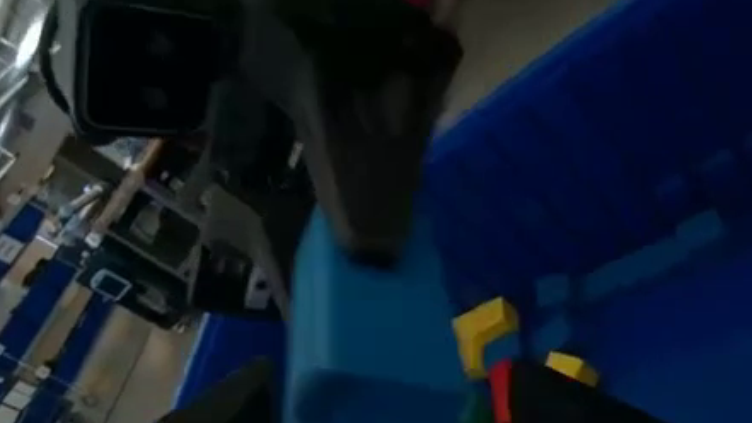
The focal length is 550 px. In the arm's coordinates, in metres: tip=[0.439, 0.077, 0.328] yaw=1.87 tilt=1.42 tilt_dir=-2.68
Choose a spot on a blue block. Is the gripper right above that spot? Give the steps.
Blue block: pixel (376, 381)
Spot straight below the gripper: (402, 380)
Offset right in the picture ≈ -0.001 m
Offset up in the picture ≈ -0.005 m
Picture right, in the arm's axes = (cos(yaw), sin(yaw)) = (cos(1.87), sin(1.87)) = (-0.295, 0.956)
Picture up, in the arm's axes = (-sin(yaw), cos(yaw)) = (-0.956, -0.295)
Move = offset right * picture right + offset up * picture up = -0.001 * (-0.295, 0.956) + (-0.005) * (-0.956, -0.295) = (0.005, 0.001) m
Target = tip + move = (0.439, 0.077) + (0.005, 0.001) = (0.444, 0.078) m
Distance to move = sqrt(0.005^2 + 0.001^2) = 0.005 m
Lined up (within 0.02 m)? 0.005 < 0.02, so yes
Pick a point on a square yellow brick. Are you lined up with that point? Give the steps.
Square yellow brick: pixel (486, 323)
Spot straight below the gripper: (402, 380)
Offset right in the picture ≈ -0.093 m, ignoring height (the point only appears right of the landing spot because of the viewpoint)
Offset up in the picture ≈ 0.326 m
Picture right, in the arm's axes = (cos(yaw), sin(yaw)) = (cos(1.87), sin(1.87)) = (-0.295, 0.956)
Picture up, in the arm's axes = (-sin(yaw), cos(yaw)) = (-0.956, -0.295)
Move = offset right * picture right + offset up * picture up = -0.093 * (-0.295, 0.956) + 0.326 * (-0.956, -0.295) = (-0.284, -0.185) m
Target = tip + move = (0.439, 0.077) + (-0.284, -0.185) = (0.155, -0.108) m
Distance to move = sqrt((-0.284)^2 + (-0.185)^2) = 0.339 m
Lined up (within 0.02 m)? 0.339 >= 0.02, so no
